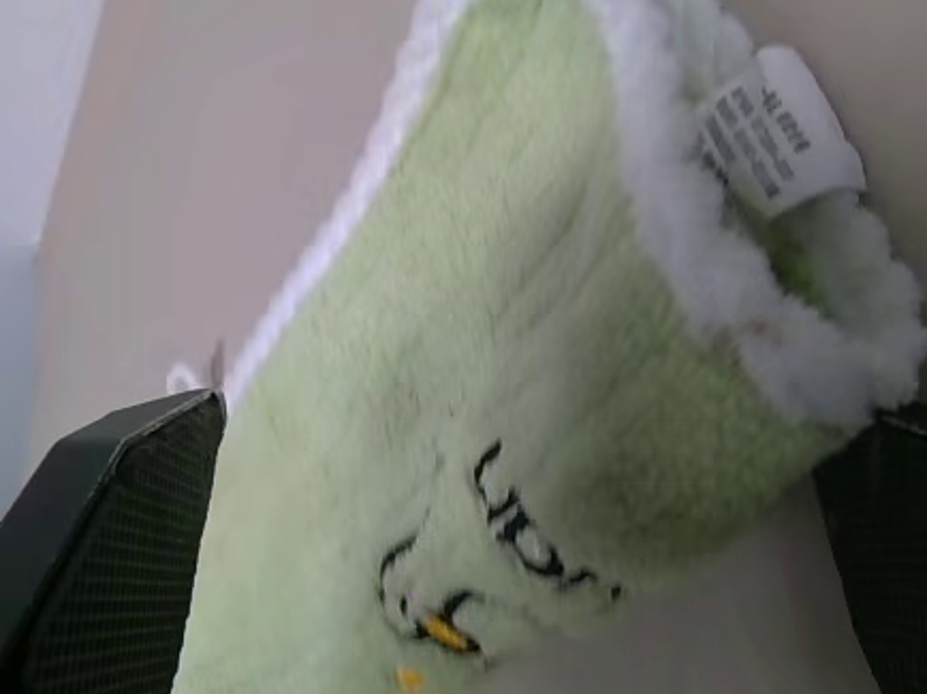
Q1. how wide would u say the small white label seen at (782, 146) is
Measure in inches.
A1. Roughly 0.6 in

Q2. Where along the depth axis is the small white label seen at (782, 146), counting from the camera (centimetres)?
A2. Roughly 8.4 cm

